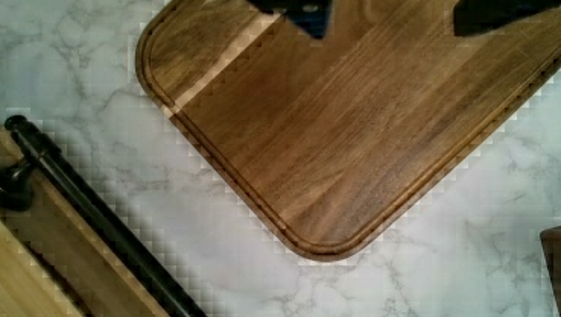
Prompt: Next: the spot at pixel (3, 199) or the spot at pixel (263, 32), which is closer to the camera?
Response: spot at pixel (3, 199)

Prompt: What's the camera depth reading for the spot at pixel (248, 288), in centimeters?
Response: 46.6

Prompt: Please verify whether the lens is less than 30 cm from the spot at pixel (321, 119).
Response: no

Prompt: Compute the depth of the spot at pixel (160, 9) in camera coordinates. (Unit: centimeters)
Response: 49.5

